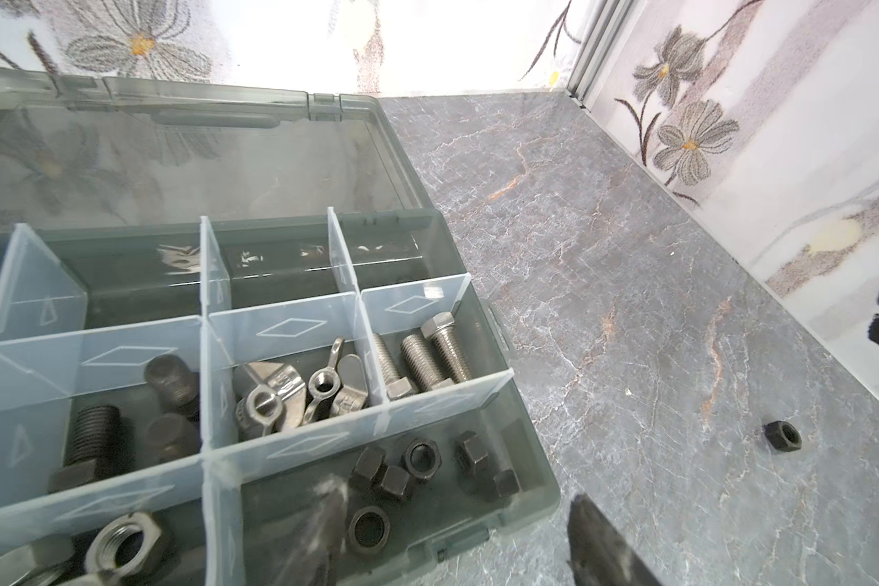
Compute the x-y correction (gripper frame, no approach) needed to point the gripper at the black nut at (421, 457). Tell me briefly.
Go 18 mm to the left and 78 mm down.

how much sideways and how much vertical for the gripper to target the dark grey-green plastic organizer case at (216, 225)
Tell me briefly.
I'd say 138 mm to the left and 37 mm up.

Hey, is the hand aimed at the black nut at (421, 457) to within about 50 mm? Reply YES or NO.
NO.

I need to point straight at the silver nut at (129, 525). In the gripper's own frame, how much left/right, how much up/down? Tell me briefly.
It's 142 mm to the left and 60 mm down.

